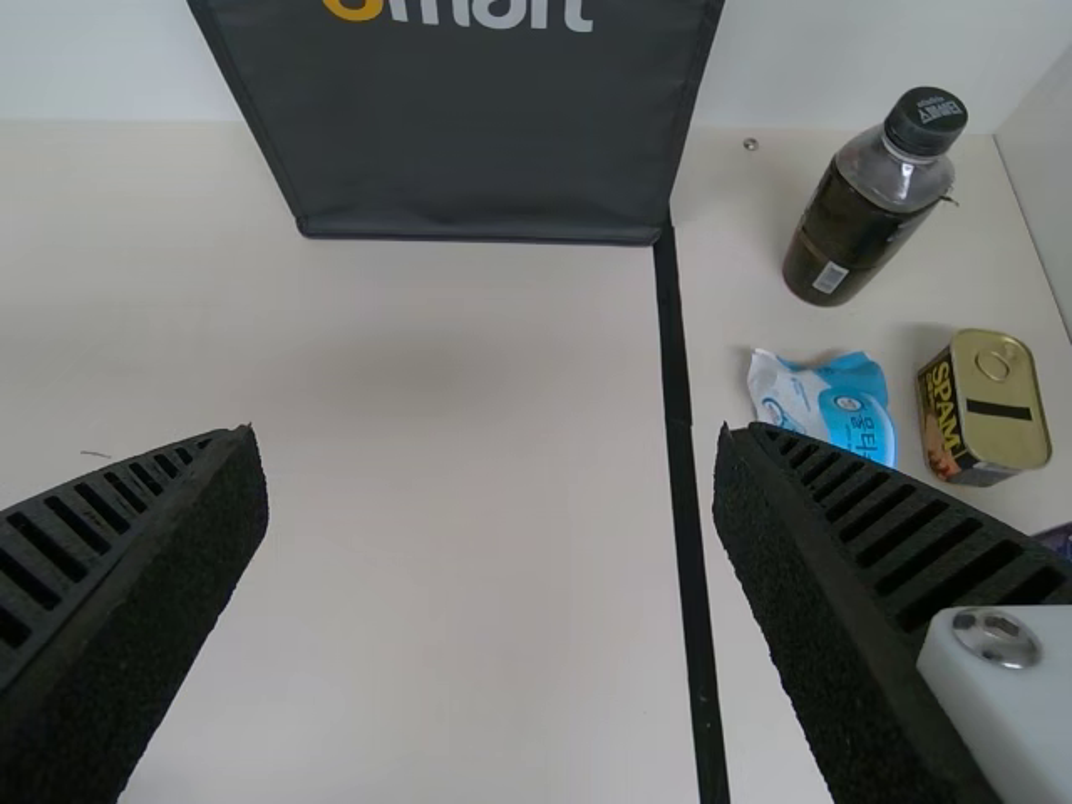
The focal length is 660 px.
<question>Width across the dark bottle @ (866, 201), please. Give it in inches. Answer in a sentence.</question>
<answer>The estimated width of the dark bottle @ (866, 201) is 2.9 inches.</answer>
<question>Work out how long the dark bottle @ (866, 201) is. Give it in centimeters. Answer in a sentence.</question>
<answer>The longest side of the dark bottle @ (866, 201) is approximately 17.0 centimeters.</answer>
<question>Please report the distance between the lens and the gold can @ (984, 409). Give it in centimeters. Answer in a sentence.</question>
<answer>In camera coordinates, the gold can @ (984, 409) has a depth of 44.2 centimeters.</answer>
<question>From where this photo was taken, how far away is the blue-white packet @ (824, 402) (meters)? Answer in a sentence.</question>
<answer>The distance between the lens and the blue-white packet @ (824, 402) is 0.432 meters.</answer>
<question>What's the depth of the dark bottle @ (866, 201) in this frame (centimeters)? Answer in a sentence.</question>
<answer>The camera sees the dark bottle @ (866, 201) at a depth of 43.0 centimeters.</answer>
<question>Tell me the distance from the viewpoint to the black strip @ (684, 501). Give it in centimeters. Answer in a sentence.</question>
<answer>The estimated depth of the black strip @ (684, 501) from the camera is 45.5 centimeters.</answer>
